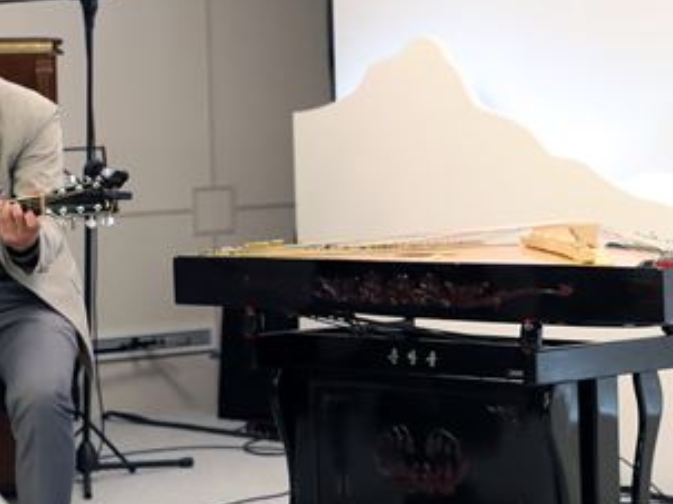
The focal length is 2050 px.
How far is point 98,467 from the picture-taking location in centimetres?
581

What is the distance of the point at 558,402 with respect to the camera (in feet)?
12.8

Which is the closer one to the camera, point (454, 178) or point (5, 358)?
point (5, 358)

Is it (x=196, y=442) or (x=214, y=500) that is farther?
(x=196, y=442)

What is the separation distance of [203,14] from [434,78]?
1783 mm

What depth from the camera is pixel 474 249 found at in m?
4.03

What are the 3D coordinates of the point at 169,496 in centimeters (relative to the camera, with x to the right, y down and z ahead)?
(-44, 65, 546)

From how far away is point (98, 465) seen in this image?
5.81 m

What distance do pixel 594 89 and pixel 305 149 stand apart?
1.16m

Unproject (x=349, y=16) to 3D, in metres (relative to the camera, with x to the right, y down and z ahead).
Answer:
(0.04, -0.72, 6.30)

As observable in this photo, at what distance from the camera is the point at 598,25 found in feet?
17.7

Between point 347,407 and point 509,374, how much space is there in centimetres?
41

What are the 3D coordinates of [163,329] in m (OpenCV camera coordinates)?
(-0.62, 0.28, 7.31)

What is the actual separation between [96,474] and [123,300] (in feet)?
5.01

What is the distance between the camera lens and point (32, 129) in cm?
409

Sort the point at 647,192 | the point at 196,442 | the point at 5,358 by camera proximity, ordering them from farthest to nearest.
the point at 196,442 → the point at 647,192 → the point at 5,358

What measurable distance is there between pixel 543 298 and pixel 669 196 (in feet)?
4.87

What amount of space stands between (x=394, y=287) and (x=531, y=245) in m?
0.29

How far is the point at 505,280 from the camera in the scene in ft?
12.3

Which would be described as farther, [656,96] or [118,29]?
[118,29]

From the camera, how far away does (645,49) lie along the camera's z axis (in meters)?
5.25

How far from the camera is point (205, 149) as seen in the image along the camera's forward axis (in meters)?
7.38

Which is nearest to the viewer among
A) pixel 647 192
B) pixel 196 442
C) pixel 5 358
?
pixel 5 358
